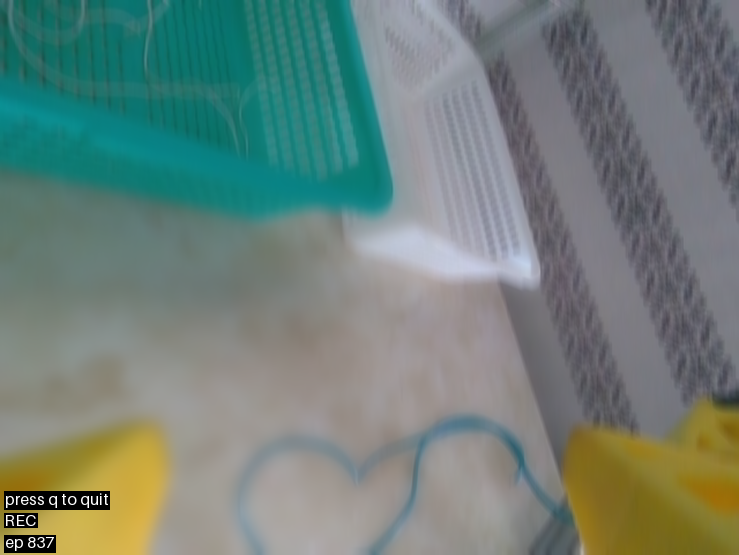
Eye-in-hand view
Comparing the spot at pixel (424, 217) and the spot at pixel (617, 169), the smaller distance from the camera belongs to the spot at pixel (424, 217).
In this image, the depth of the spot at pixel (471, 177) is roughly 58 cm.
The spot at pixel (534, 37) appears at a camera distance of 74 cm.
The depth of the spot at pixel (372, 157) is 32 cm.
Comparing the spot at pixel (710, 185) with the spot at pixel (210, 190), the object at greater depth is the spot at pixel (710, 185).
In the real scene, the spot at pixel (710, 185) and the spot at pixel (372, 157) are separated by 54 cm, point to point.
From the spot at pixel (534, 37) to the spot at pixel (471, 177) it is 34 cm.
